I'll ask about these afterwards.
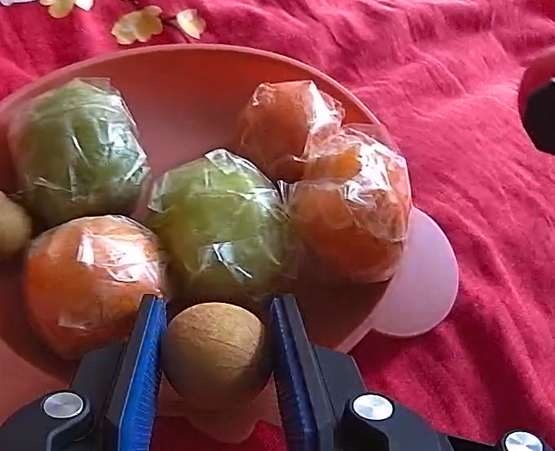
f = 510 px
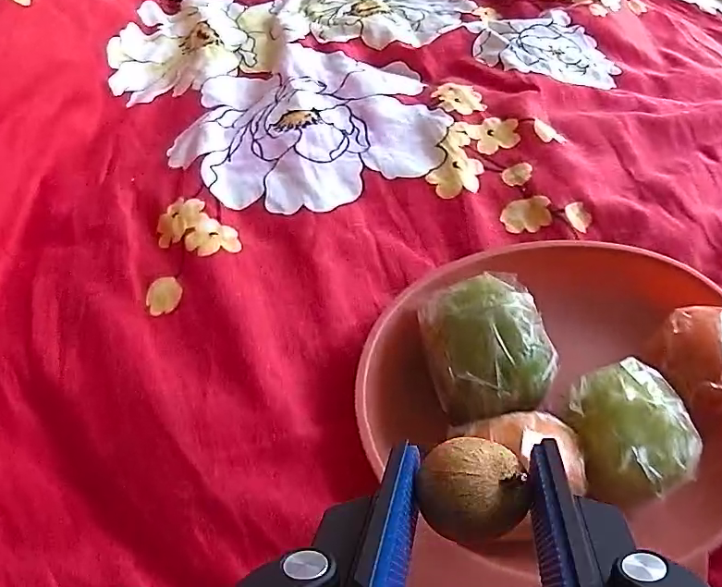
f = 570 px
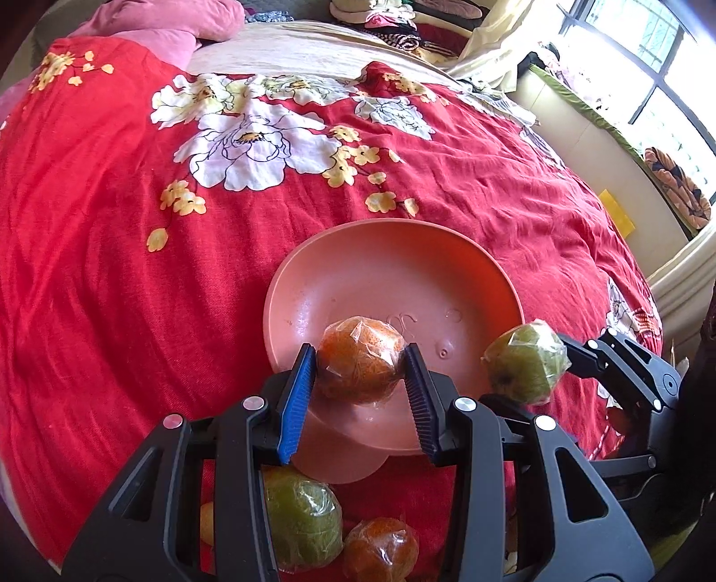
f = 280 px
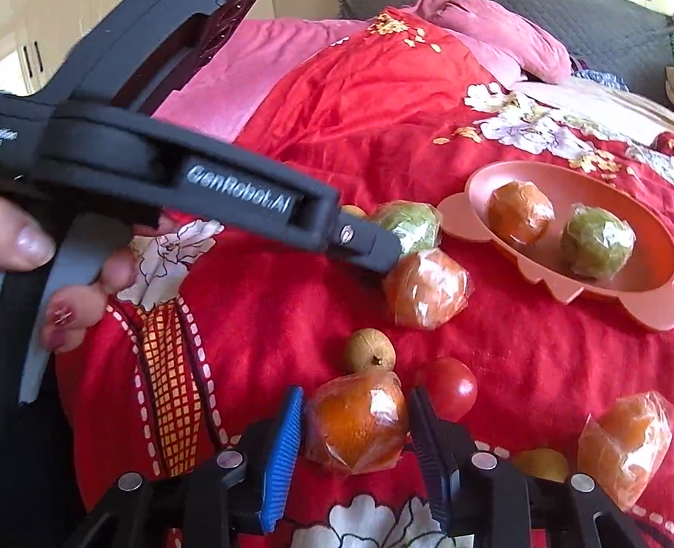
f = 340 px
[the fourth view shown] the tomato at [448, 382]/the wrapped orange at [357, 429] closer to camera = wrapped orange
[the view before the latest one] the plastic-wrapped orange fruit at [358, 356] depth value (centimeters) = 10.9
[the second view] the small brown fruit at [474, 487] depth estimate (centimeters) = 10.5
